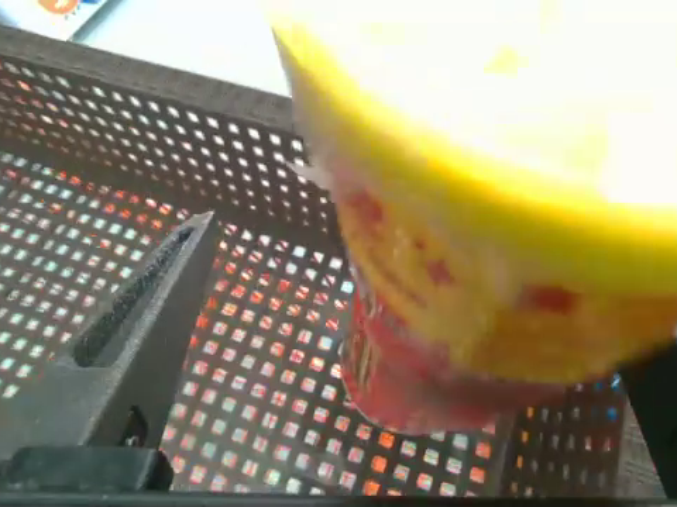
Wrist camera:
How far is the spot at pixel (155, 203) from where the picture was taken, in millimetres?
Around 294 mm.
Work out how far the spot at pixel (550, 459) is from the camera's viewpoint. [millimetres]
Around 184 mm.
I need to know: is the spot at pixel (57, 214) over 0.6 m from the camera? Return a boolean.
False
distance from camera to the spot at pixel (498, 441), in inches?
Around 8.5 in.
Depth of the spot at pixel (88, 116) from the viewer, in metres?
Around 0.253 m.
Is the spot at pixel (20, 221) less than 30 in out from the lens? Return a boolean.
True
